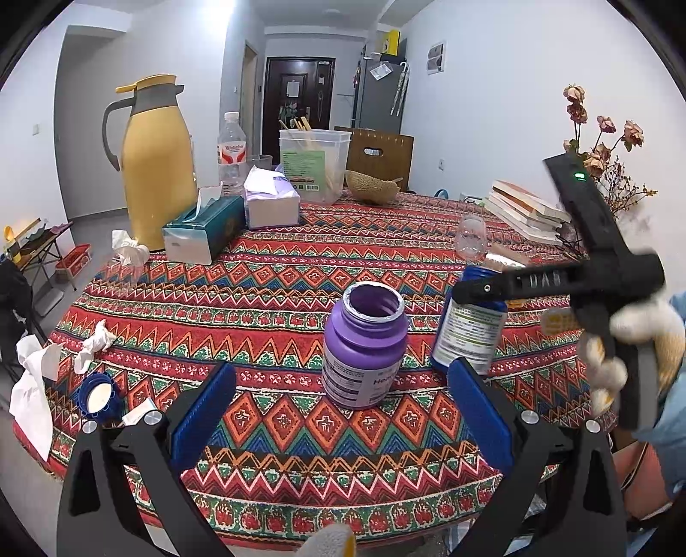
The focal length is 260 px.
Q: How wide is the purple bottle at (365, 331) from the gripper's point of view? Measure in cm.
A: 6 cm
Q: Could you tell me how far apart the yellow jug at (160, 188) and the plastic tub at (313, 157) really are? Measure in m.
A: 0.34 m
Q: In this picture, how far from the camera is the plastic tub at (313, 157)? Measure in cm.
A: 54 cm
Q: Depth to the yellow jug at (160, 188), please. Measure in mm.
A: 334 mm
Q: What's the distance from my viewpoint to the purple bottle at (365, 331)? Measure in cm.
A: 16 cm
